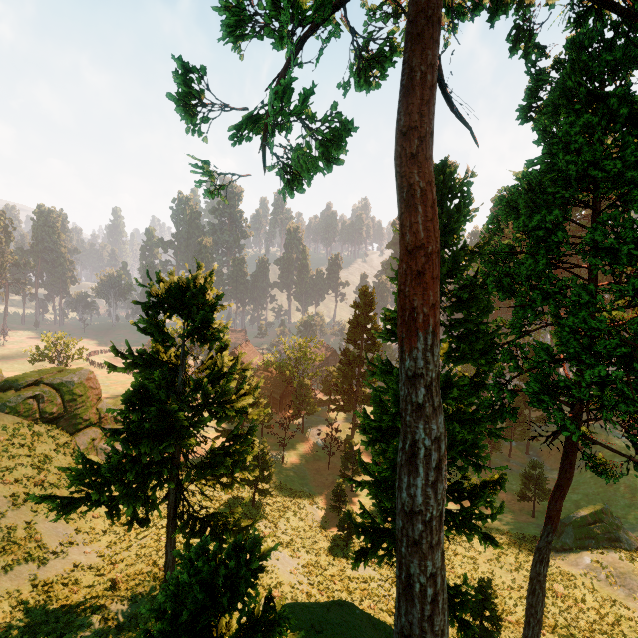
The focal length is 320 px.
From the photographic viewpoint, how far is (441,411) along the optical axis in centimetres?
879

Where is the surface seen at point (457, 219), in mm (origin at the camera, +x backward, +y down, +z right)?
(-14227, -4424, 6157)

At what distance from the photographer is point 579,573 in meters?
22.9

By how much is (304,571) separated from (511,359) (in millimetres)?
19791

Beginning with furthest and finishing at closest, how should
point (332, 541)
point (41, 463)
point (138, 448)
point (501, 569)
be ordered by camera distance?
point (332, 541), point (501, 569), point (41, 463), point (138, 448)

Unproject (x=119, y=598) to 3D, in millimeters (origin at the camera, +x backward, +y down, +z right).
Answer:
(-15648, 13717, -9805)

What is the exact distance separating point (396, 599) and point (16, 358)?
4080 inches

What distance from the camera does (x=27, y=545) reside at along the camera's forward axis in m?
17.4

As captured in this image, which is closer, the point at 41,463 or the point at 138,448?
the point at 138,448

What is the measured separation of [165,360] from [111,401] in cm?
3303

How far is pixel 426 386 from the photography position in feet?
28.6

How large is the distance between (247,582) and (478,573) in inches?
1042

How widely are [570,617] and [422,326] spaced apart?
23.6 m

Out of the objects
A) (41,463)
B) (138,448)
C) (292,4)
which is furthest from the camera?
(41,463)

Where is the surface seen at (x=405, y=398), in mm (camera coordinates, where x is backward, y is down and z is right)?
(-8914, 2215, 2410)

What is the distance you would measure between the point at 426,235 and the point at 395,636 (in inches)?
454

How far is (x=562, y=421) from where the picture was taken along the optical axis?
1152cm

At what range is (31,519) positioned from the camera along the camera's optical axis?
61.3 feet

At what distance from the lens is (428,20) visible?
9.41 meters

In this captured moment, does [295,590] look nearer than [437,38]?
No

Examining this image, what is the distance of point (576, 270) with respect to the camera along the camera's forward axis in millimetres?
60531

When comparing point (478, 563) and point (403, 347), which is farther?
point (478, 563)

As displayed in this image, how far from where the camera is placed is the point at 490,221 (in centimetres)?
1577
